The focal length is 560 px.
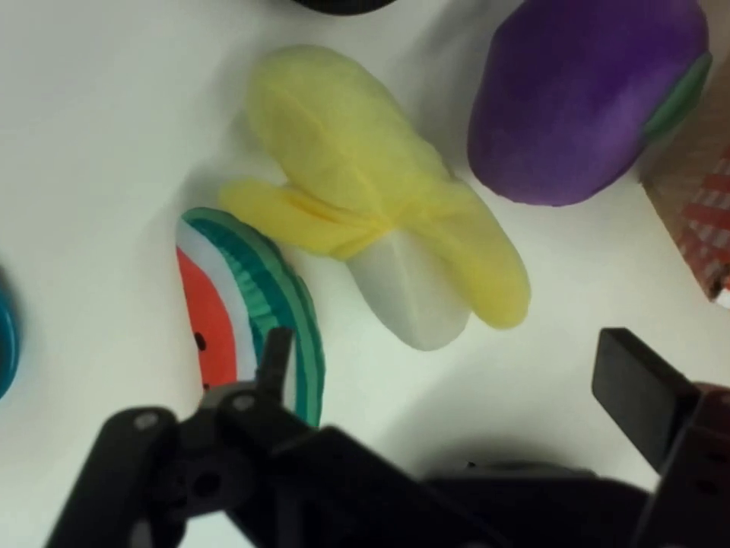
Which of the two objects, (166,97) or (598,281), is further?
(598,281)

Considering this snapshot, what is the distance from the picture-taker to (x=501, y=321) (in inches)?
7.70

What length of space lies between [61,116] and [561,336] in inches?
9.62

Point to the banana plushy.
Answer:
(371, 183)

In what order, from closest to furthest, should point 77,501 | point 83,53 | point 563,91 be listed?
point 77,501
point 563,91
point 83,53

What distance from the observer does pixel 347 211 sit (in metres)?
0.19

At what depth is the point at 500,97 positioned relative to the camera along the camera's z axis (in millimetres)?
197

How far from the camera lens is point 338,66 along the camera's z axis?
194 millimetres

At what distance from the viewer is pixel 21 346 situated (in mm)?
258

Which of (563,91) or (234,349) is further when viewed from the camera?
(234,349)

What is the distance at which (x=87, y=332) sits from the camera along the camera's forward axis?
0.843 feet

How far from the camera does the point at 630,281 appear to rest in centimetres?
26.8

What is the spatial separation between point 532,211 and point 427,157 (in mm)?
80

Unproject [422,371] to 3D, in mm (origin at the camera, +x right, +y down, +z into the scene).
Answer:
(28, 48, 275)

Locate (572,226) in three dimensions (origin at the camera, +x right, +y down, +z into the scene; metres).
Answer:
(0.093, -0.021, 0.257)

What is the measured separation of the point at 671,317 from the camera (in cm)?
27.6

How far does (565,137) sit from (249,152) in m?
0.12

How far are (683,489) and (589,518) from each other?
0.046 feet
